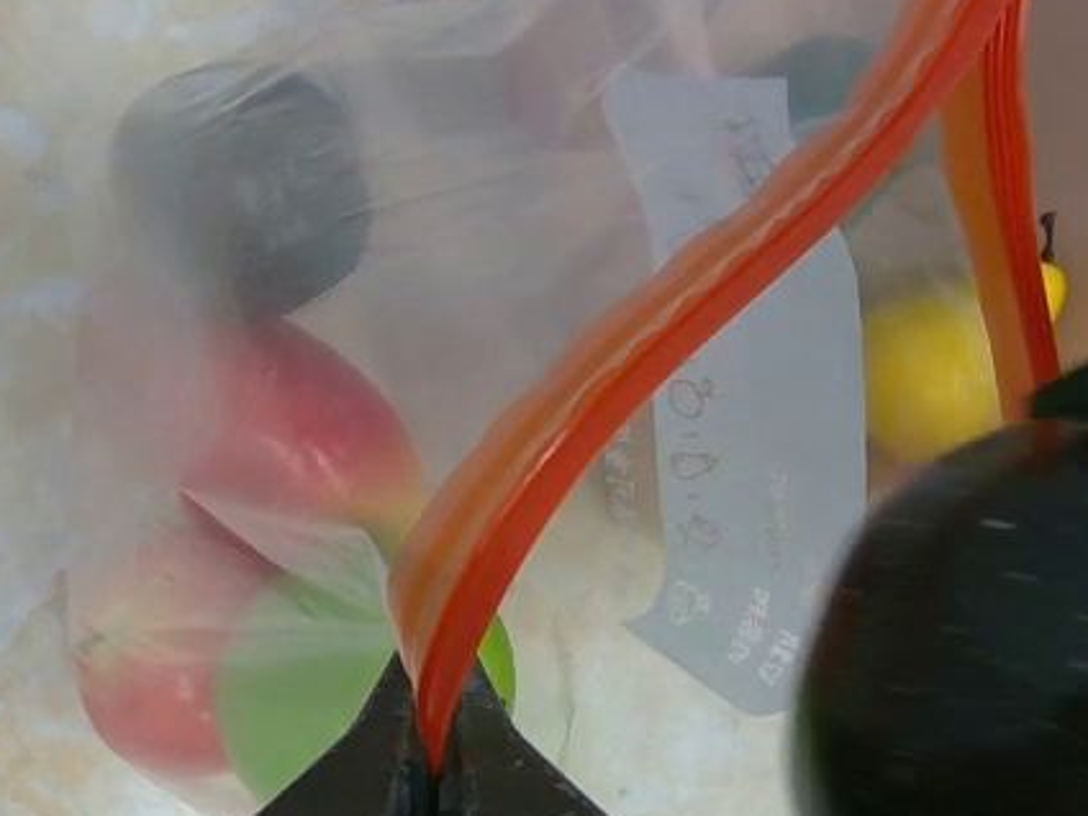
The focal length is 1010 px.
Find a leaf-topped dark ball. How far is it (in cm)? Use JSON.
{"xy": [242, 186], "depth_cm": 36.1}
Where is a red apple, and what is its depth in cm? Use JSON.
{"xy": [155, 645], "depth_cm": 34.3}
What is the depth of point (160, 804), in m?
0.36
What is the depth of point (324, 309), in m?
0.37
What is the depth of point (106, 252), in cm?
34.9
